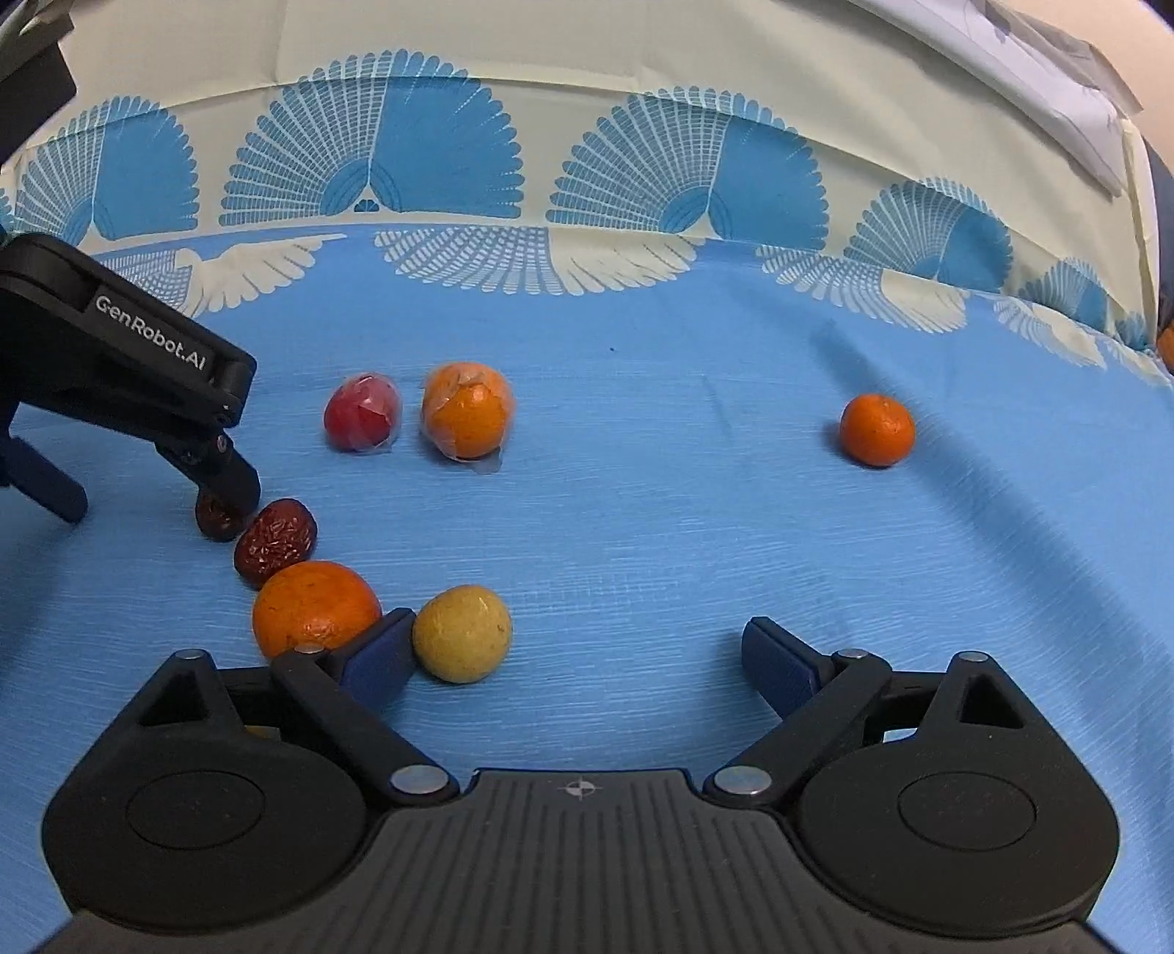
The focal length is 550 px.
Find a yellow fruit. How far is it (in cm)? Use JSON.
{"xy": [463, 632], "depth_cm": 12.8}
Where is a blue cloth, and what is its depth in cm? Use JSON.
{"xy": [661, 514], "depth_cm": 18.9}
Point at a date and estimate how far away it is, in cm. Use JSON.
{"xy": [217, 516], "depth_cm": 15.9}
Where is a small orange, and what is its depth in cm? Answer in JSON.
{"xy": [877, 430], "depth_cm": 21.6}
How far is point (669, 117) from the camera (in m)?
0.393
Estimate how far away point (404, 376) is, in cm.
25.1
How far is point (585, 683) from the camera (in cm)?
13.6
